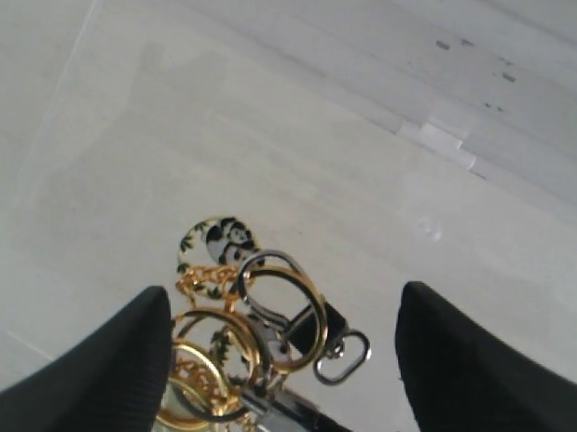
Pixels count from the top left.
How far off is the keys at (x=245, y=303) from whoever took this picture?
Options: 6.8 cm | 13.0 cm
13.0 cm
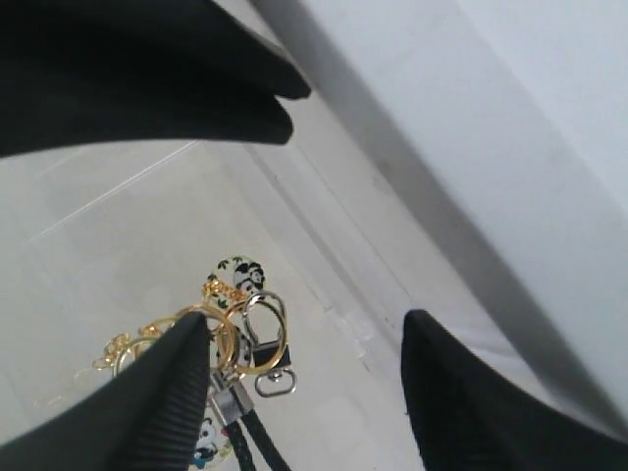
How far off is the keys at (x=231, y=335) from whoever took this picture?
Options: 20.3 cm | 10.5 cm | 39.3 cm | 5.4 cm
20.3 cm
